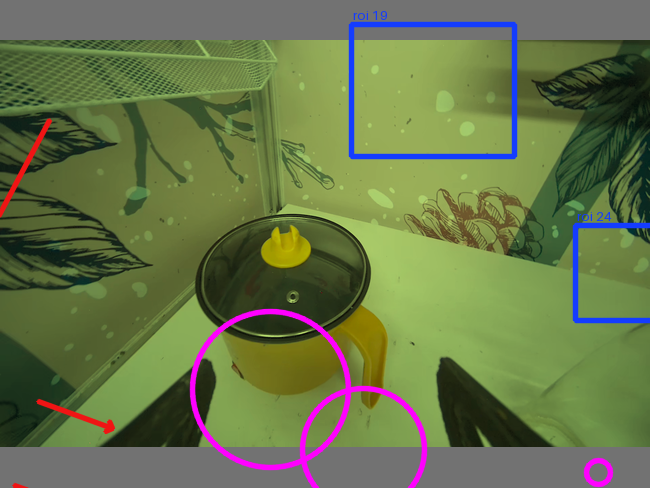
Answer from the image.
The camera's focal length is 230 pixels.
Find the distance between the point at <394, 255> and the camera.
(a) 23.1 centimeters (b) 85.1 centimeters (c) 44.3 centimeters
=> (c) 44.3 centimeters
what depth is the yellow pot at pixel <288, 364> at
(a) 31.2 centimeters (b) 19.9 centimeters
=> (b) 19.9 centimeters
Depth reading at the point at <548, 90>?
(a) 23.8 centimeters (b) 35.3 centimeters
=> (b) 35.3 centimeters
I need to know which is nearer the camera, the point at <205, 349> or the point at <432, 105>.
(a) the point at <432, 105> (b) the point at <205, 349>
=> (b) the point at <205, 349>
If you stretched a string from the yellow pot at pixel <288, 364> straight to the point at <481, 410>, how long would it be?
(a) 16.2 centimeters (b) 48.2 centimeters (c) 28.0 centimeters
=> (a) 16.2 centimeters
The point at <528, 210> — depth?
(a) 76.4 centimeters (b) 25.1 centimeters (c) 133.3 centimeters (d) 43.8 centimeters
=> (d) 43.8 centimeters
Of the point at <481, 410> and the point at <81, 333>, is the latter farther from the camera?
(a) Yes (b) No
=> (a) Yes
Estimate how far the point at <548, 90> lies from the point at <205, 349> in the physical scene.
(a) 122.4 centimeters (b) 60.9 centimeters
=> (b) 60.9 centimeters
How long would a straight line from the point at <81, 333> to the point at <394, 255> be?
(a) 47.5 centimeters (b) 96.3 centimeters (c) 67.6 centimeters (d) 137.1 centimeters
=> (a) 47.5 centimeters
